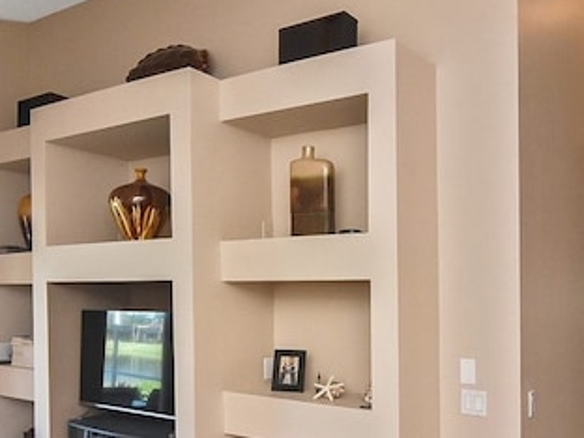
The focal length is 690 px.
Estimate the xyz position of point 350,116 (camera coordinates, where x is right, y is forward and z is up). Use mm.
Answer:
(277, 3281, 473)

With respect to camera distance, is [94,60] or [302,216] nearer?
[302,216]

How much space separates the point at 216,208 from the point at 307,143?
60 centimetres

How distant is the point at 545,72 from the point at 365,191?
101cm

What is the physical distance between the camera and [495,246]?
2.95m

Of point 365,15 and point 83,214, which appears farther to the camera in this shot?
point 83,214

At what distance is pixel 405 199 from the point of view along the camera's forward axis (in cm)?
287

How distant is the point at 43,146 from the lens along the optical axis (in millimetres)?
3919

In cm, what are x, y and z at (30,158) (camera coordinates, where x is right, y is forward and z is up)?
(-159, 425, 36)

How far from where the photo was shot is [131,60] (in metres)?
4.39

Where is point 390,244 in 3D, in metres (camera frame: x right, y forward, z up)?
(0.40, 2.80, -0.11)

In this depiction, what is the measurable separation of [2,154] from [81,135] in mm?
1018

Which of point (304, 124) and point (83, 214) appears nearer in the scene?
point (304, 124)

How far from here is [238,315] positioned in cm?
339

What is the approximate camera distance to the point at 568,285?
11.6 ft

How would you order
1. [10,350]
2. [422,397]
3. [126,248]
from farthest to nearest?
[10,350] → [126,248] → [422,397]

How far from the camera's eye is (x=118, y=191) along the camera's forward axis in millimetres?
3696

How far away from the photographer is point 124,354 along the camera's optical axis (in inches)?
145

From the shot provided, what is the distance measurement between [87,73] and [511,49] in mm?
2806

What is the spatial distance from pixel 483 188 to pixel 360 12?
3.56ft

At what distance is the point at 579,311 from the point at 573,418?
0.58m

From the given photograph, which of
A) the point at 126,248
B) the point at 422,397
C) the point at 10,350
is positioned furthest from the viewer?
the point at 10,350

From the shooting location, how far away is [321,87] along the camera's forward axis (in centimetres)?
306
